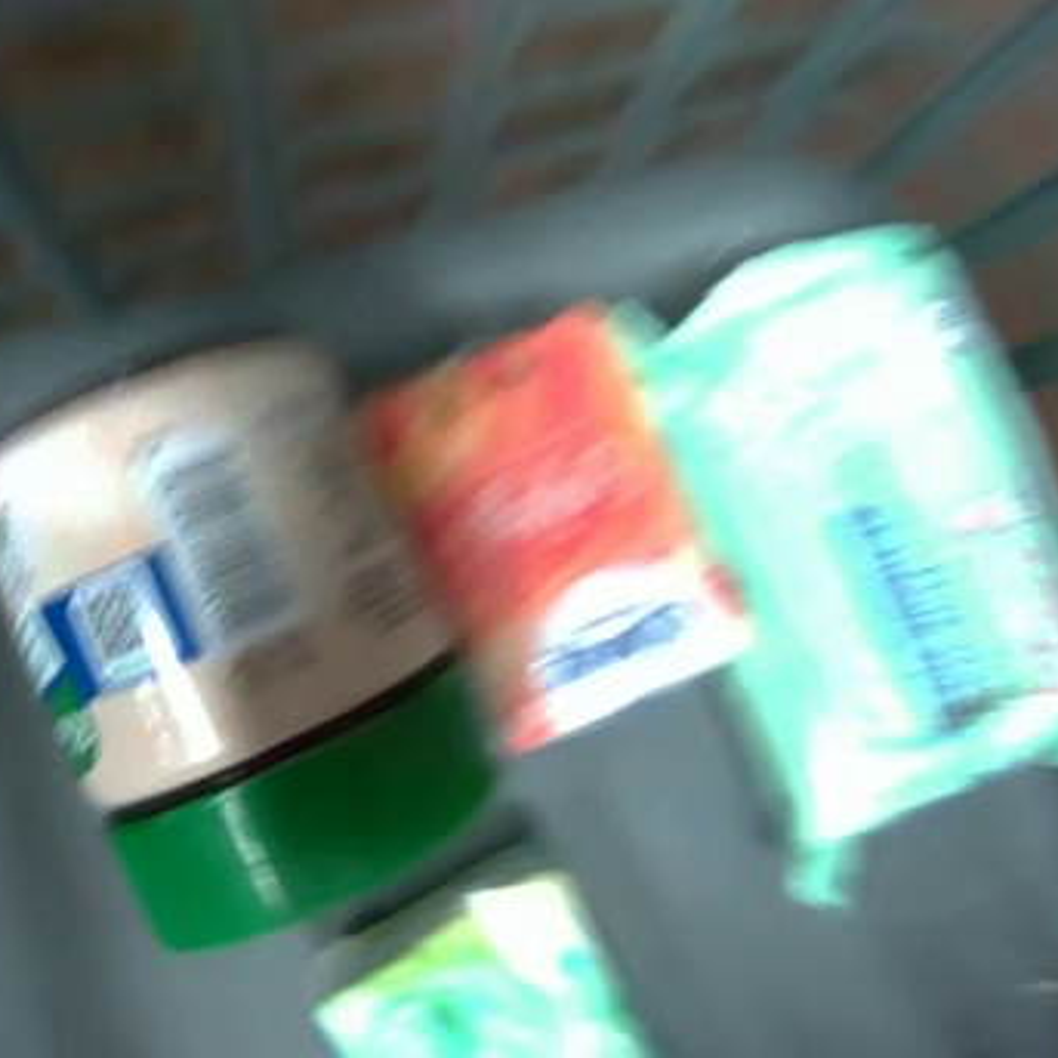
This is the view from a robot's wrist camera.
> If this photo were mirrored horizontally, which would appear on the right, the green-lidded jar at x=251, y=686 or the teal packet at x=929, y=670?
The green-lidded jar.
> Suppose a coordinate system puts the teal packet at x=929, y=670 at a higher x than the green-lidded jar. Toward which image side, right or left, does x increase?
Right.
